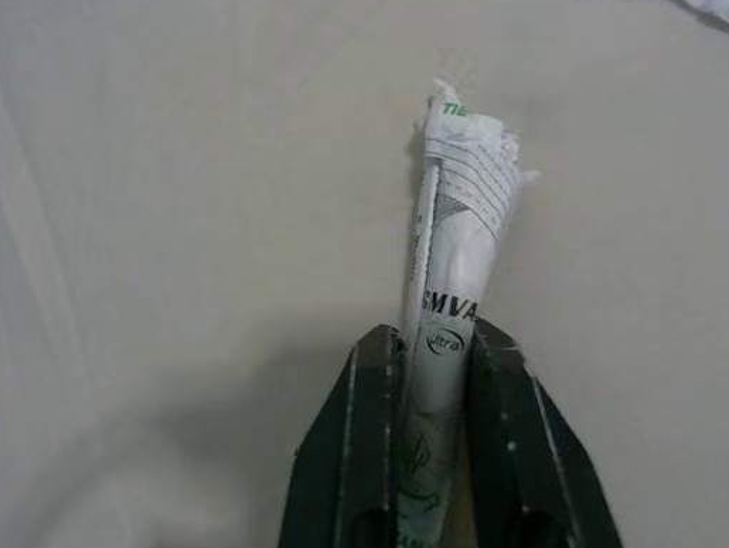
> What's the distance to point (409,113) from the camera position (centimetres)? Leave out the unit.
13
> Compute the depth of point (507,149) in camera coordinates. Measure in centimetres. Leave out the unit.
11
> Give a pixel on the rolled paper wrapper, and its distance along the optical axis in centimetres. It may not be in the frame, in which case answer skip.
(457,238), 10 centimeters
